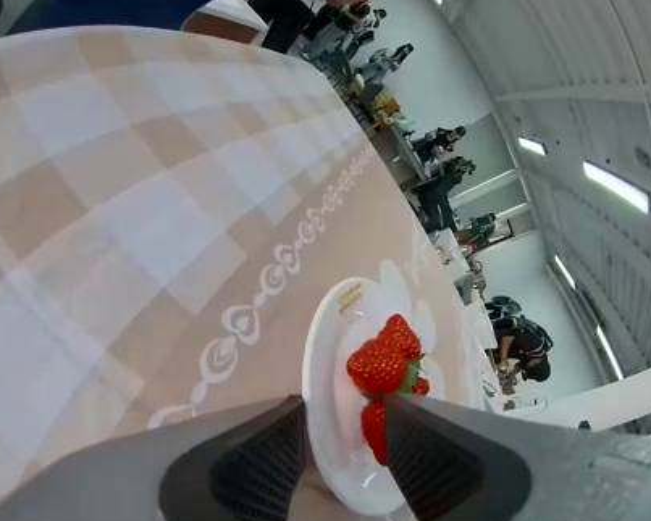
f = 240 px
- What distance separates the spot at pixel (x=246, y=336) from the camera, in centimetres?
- Roughly 10.7 centimetres.
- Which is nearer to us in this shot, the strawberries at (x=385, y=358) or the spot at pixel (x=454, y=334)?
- The strawberries at (x=385, y=358), it seems.
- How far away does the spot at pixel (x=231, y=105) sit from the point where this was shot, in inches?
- I'd estimate 6.3 inches.
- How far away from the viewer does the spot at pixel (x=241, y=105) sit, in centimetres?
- The spot at pixel (x=241, y=105) sits about 16.9 centimetres away.
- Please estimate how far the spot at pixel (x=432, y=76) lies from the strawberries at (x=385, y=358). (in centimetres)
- Around 577.4 centimetres, point to point.
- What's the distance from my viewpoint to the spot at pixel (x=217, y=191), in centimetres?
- The depth is 12.6 centimetres.
